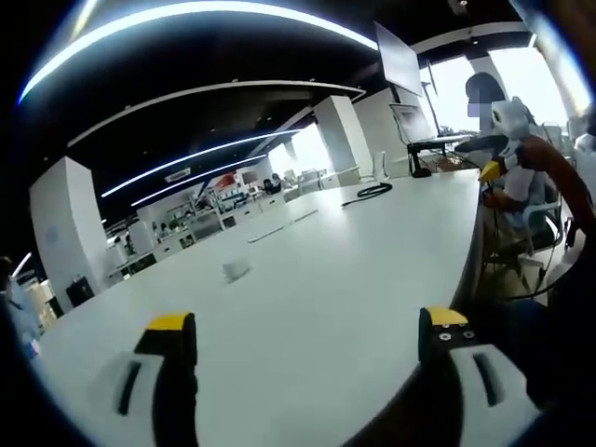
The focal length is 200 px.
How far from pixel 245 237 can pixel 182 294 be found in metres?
0.41

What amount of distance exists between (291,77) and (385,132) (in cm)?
296.7

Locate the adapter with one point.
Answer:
(236,269)

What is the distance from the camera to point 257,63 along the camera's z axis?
7.107ft

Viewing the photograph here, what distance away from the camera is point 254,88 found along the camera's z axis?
2887 millimetres

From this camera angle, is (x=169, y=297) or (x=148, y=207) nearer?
(x=169, y=297)

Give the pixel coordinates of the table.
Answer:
[354, 270]

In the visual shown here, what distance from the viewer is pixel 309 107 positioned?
467.9 centimetres

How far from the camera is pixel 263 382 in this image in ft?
0.43

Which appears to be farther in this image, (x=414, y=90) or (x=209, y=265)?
(x=414, y=90)

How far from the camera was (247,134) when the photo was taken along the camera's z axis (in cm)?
508.6

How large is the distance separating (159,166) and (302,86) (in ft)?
12.86

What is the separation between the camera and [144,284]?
1.829 ft

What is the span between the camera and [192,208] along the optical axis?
17.670 feet

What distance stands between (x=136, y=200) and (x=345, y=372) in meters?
6.55

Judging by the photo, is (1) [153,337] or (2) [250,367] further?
(2) [250,367]

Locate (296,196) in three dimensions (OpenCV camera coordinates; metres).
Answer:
(-0.115, -0.436, 3.256)

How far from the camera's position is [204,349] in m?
0.19

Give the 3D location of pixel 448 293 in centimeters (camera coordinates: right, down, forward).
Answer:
(14.8, 7.2, 15.1)
